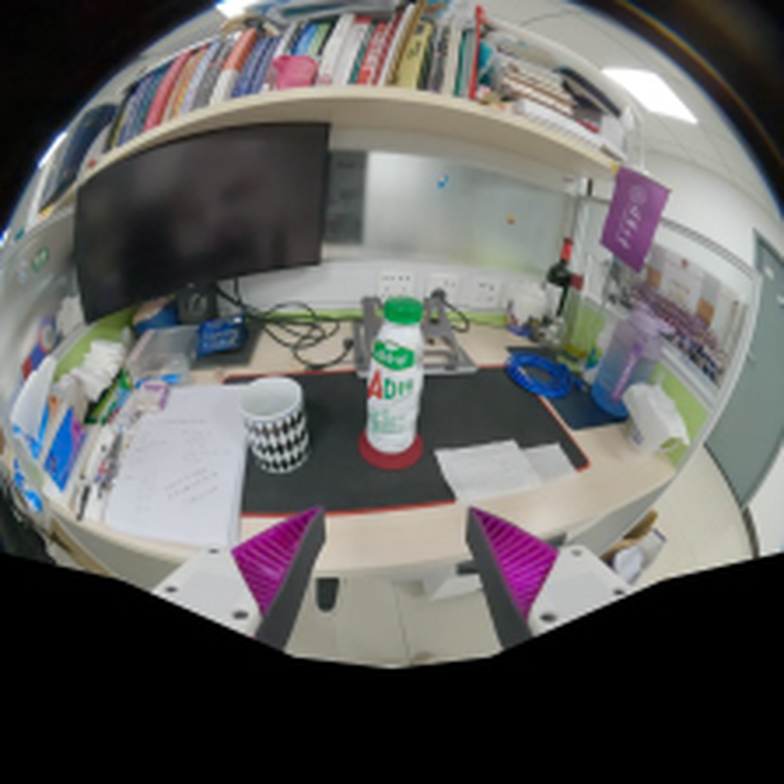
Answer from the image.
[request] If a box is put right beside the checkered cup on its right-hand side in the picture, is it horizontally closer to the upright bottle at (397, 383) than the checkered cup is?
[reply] yes
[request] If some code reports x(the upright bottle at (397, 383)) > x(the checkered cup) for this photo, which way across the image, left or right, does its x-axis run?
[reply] right
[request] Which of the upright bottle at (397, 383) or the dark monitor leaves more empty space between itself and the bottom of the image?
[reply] the dark monitor
